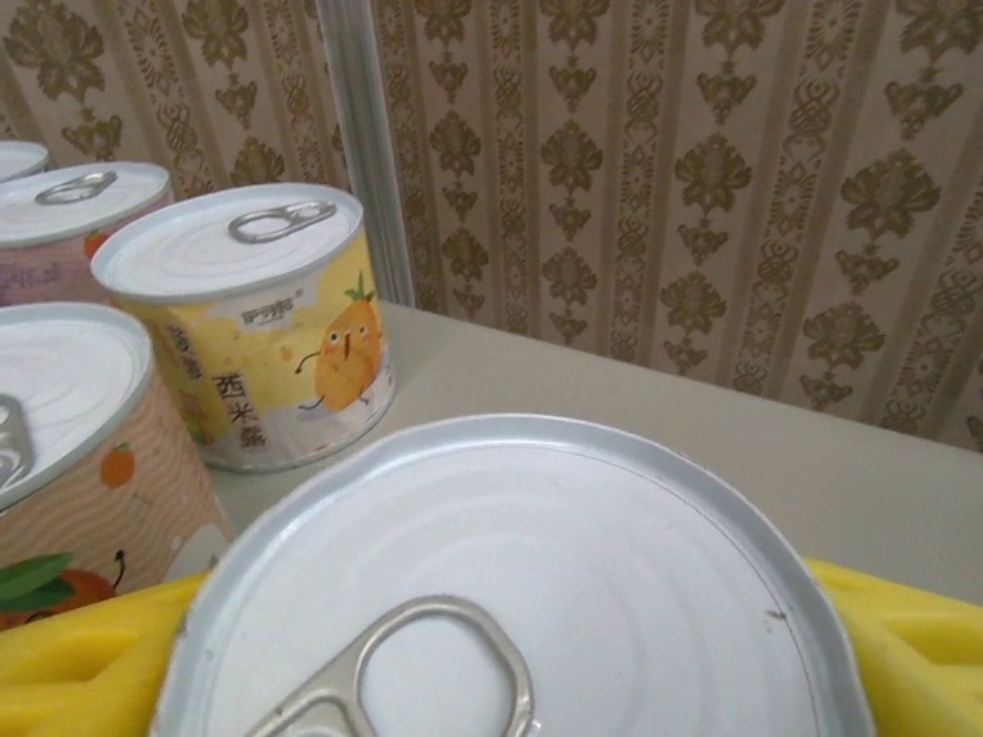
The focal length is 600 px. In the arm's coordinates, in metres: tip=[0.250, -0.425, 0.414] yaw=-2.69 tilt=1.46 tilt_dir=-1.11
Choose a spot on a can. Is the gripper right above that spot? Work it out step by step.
Can: at (248, 283)
Spot straight below the gripper: (508, 588)
Offset right in the picture ≈ -0.061 m
Offset up in the picture ≈ 0.073 m
Picture right, in the arm's axes = (cos(yaw), sin(yaw)) = (cos(-2.69), sin(-2.69)) = (-0.900, -0.436)
Picture up, in the arm's axes = (-sin(yaw), cos(yaw)) = (0.436, -0.900)
Move = offset right × picture right + offset up × picture up = -0.061 × (-0.900, -0.436) + 0.073 × (0.436, -0.900) = (0.087, -0.039) m
Goal = tip + move = (0.250, -0.425) + (0.087, -0.039) = (0.337, -0.464) m
Length of the move = √(0.087² + (-0.039)²) = 0.095 m
Lined up (within 0.02 m)? 0.095 ≥ 0.02, so no
